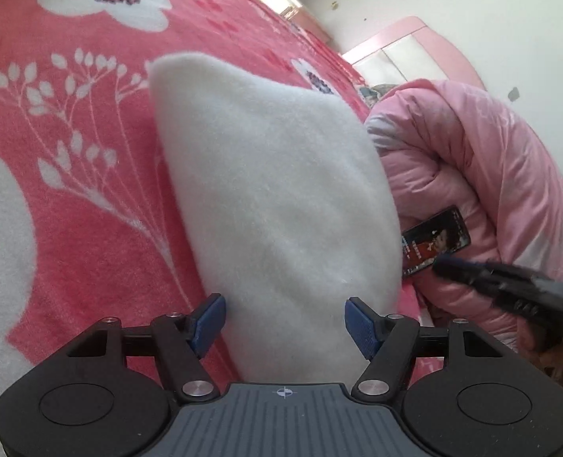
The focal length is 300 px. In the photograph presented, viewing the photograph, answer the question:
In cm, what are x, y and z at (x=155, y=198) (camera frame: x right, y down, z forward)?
(-8.5, -2.0, 18.6)

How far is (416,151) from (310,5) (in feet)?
5.660

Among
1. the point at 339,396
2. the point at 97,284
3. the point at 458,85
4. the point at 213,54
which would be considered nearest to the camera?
the point at 339,396

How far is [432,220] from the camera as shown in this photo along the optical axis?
0.460 meters

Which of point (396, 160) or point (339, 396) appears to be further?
point (396, 160)

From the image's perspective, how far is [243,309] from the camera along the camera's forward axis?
0.146 m

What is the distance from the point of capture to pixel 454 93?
1.347 ft

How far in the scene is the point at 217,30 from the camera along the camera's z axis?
16.96 inches

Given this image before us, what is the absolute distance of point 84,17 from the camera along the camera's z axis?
0.198m

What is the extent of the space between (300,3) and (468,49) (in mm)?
887

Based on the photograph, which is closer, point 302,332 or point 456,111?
point 302,332

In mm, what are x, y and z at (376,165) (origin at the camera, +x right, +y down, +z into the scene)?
(91, -61, 273)

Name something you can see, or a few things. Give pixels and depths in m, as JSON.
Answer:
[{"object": "puffy pink coat", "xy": [463, 178], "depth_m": 0.459}, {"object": "white fuzzy cloth", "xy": [269, 194], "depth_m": 0.171}, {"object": "red flower bed cover", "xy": [67, 170], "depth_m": 0.143}]

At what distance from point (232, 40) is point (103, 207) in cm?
43.9

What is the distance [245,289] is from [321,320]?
0.159 feet

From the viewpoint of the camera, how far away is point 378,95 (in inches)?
45.22

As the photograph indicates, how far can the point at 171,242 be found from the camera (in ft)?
0.597

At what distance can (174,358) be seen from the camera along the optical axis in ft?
0.236
